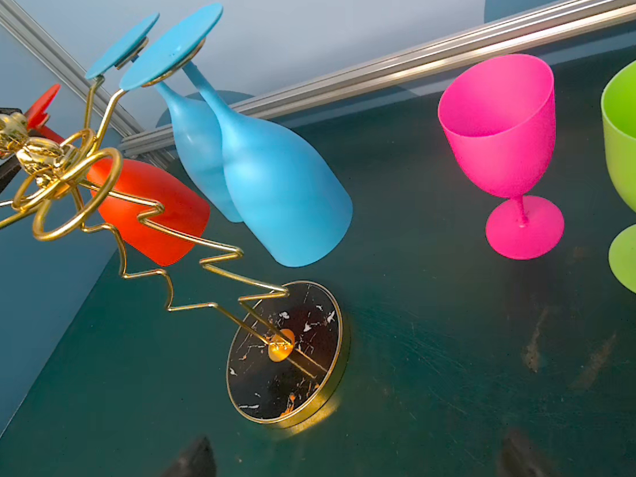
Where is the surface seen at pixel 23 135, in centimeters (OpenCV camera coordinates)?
(-17.3, -5.7, 24.4)

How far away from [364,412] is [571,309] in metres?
0.208

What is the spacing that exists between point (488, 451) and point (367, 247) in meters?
0.249

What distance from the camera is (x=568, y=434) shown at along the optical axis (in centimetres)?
28.1

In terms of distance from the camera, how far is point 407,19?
530mm

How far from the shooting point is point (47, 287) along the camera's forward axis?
0.805m

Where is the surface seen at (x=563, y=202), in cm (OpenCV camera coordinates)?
(25.4, -3.5, 38.1)

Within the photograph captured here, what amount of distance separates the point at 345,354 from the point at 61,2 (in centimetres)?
73.9

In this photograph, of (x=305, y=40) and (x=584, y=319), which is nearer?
(x=584, y=319)

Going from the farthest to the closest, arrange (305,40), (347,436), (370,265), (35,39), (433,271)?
(35,39), (305,40), (370,265), (433,271), (347,436)

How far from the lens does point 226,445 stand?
0.440 m

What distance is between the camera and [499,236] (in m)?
0.396

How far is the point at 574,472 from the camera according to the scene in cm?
26.8

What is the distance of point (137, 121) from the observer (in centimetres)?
90.3

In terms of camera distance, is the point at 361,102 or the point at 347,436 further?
the point at 361,102

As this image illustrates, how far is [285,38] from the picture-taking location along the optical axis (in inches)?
24.20

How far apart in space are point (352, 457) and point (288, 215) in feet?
0.732

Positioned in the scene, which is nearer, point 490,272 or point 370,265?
point 490,272

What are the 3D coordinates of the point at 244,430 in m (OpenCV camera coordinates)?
(-0.078, 0.197, 0.437)

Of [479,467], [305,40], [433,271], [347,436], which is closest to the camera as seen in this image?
[479,467]

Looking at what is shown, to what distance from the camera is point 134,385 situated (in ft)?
1.889

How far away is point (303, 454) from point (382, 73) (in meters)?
0.470

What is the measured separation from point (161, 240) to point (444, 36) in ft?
1.489
